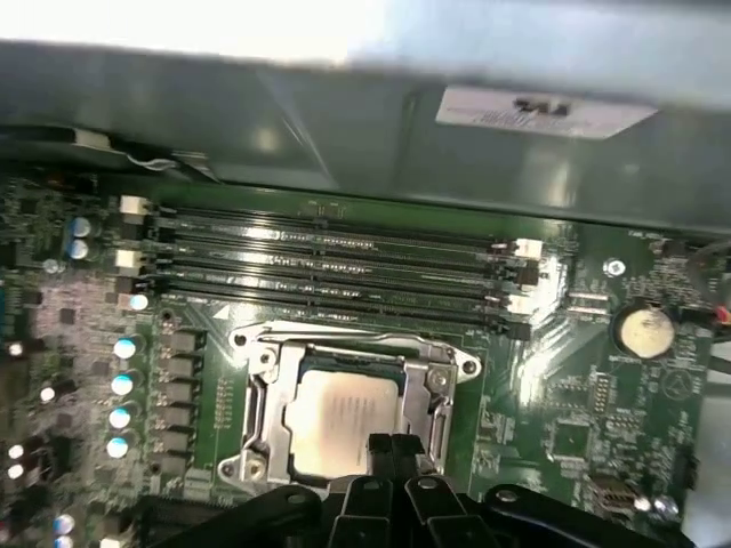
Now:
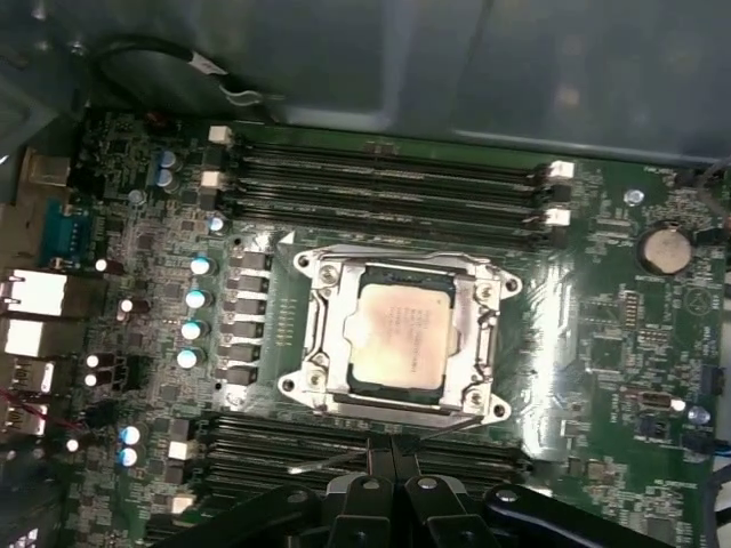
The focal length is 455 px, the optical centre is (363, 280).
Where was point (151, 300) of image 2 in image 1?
[78, 379]
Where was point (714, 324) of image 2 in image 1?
[692, 410]
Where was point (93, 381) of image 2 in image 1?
[19, 472]
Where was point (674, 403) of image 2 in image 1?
[637, 503]
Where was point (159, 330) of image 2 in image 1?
[88, 411]
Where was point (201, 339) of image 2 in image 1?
[134, 421]
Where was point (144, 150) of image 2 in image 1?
[58, 210]
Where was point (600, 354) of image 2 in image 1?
[564, 440]
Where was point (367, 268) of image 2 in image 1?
[308, 351]
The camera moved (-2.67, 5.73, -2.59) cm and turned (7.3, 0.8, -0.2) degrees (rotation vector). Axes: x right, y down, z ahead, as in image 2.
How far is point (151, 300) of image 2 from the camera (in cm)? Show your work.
Match in image 1: (78, 379)
Lens distortion: small
Without the rotation = (78, 379) rotated by (-7.3, -0.8, 0.2) degrees = (58, 442)
Shift in y = 442 - 300 = 142 px
Pixels from centre = 442 - 280 = 162 px
Depth = (focal length * move down - pixels from centre * move ahead) / shift = (455 * 5.73 - 162 * (-2.59)) / 142 = (2607.15 - (-419.58)) / 142 = 3026.73 / 142 = 21.3 cm
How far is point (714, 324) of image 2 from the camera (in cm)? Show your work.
Match in image 1: (692, 410)
Lens distortion: small
Without the rotation = (692, 410) rotated by (-7.3, -0.8, 0.2) degrees = (697, 475)
Shift in y = 475 - 324 = 151 px
Pixels from centre = 475 - 280 = 195 px
Depth = (focal length * move down - pixels from centre * move ahead) / shift = (455 * 5.73 - 195 * (-2.59)) / 151 = (2607.15 - (-505.05)) / 151 = 3112.2 / 151 = 20.6 cm
